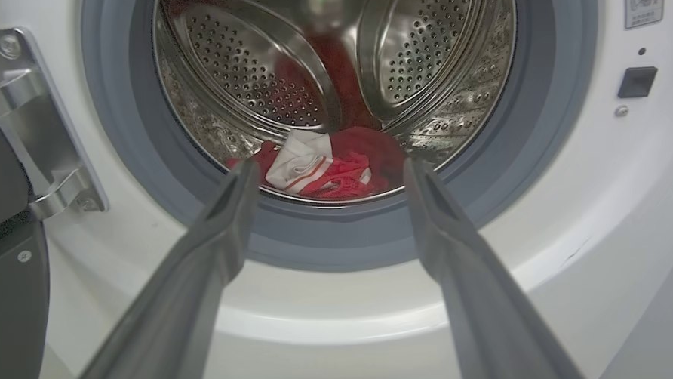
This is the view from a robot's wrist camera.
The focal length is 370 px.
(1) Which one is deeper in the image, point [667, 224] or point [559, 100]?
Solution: point [667, 224]
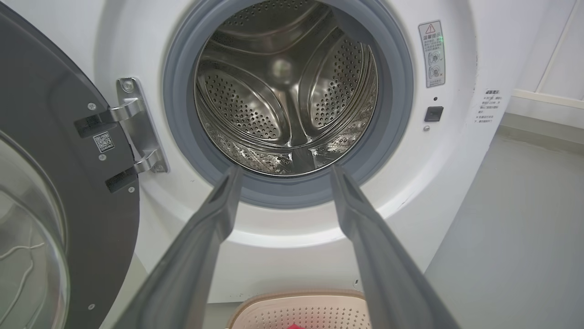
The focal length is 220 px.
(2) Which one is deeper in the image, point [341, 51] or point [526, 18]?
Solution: point [341, 51]
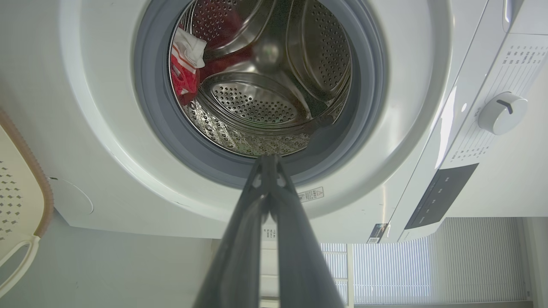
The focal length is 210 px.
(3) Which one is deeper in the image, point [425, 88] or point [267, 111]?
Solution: point [267, 111]
